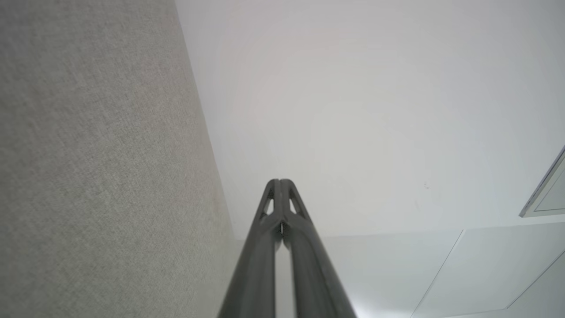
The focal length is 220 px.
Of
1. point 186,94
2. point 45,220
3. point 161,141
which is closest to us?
point 45,220

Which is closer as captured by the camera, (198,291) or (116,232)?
(116,232)

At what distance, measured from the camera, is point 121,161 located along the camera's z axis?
18.8 cm

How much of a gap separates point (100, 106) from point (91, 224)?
0.091m

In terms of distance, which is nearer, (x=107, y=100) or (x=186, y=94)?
(x=107, y=100)

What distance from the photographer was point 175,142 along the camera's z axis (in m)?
0.280

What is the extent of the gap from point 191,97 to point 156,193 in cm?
17.5

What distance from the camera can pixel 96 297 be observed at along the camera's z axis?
0.521 feet

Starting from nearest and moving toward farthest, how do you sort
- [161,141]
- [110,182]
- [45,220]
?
1. [45,220]
2. [110,182]
3. [161,141]

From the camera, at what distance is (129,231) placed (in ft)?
0.630

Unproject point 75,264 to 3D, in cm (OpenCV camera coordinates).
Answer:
(-14.3, 8.0, 14.5)

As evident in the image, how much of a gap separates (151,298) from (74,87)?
207 millimetres

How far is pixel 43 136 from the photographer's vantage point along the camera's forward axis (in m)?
0.129

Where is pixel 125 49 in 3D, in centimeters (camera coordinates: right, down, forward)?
(-14.8, -9.6, 20.3)

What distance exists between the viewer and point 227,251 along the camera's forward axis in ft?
1.576

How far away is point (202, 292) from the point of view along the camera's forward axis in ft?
1.083

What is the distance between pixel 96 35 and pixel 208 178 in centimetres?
26.3

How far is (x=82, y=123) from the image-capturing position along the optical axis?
0.511 ft

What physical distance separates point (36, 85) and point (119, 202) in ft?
0.337

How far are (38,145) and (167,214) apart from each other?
14.8 cm

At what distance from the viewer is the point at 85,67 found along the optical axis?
0.160m

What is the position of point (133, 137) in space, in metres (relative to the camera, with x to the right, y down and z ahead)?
(-0.140, -0.013, 0.206)

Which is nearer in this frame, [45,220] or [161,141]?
[45,220]
